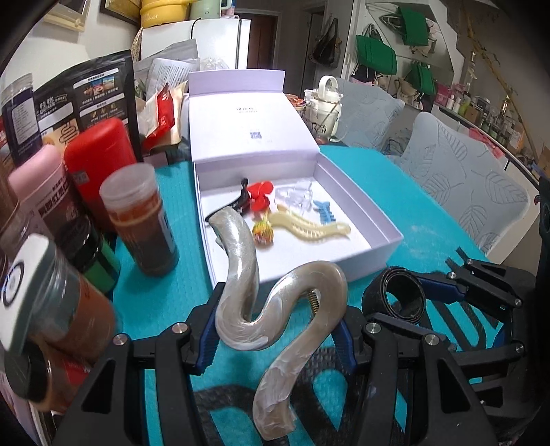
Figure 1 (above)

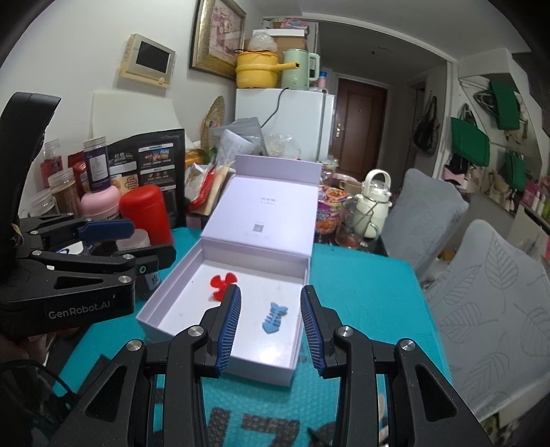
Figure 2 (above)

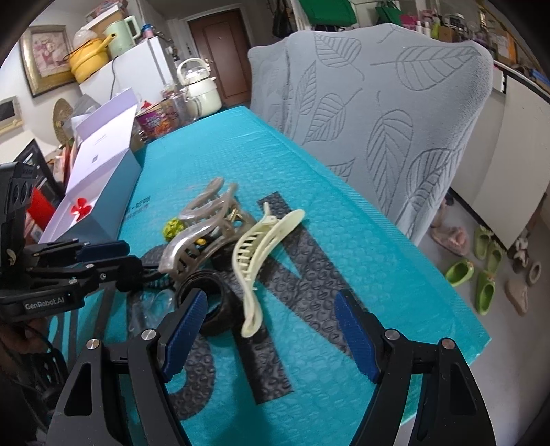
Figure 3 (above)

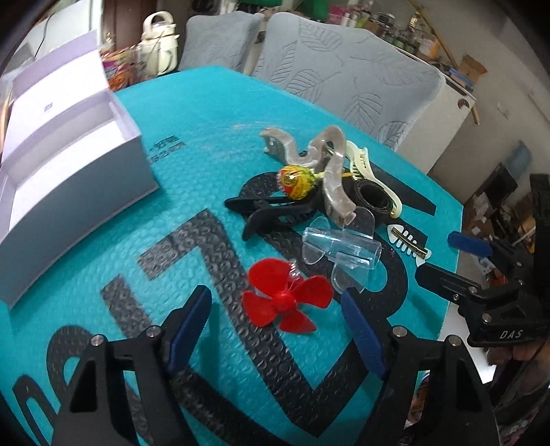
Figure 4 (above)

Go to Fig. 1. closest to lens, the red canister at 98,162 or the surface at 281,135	The red canister at 98,162.
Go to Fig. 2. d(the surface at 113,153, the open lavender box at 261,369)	52cm.
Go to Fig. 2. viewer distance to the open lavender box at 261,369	21cm.
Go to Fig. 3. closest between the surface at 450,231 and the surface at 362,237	The surface at 362,237.
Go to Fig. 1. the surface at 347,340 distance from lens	7cm.
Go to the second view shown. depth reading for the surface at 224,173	53cm.
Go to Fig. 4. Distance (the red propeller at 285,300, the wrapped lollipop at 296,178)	8cm.
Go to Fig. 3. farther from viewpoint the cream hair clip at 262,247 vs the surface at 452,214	The surface at 452,214.
